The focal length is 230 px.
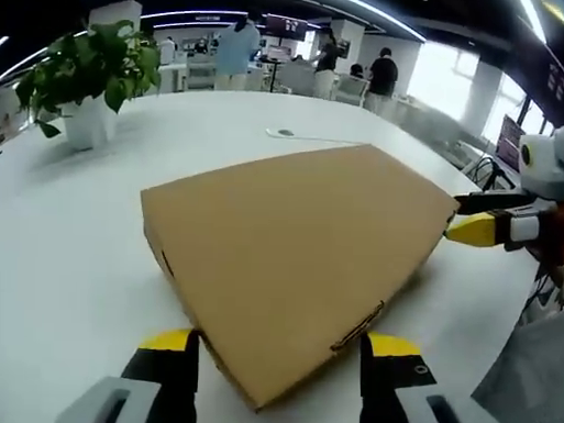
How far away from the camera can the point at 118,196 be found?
0.27 metres

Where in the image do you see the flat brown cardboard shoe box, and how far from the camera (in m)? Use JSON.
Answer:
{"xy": [292, 255], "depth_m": 0.118}

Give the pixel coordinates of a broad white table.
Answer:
(50, 259)

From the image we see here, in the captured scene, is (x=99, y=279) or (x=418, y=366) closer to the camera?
(x=418, y=366)

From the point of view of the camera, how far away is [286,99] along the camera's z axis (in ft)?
3.00

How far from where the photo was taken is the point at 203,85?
2462mm

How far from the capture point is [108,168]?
32.3cm

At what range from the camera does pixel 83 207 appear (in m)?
0.24

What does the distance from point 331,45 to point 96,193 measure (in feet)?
11.92

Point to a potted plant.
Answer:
[89, 73]

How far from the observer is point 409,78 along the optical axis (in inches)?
148.90

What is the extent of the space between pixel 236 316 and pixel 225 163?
0.33m

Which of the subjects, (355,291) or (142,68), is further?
(142,68)

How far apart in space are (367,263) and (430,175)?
57.3 cm

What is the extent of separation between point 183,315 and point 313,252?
128 millimetres

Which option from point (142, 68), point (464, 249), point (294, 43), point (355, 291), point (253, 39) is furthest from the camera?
point (294, 43)

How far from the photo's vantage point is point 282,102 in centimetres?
83.8

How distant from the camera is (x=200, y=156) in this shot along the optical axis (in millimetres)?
388

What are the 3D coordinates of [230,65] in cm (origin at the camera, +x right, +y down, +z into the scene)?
(-55.7, -161.0, 212.7)

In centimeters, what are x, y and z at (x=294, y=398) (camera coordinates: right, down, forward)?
(0.9, 13.6, 12.9)
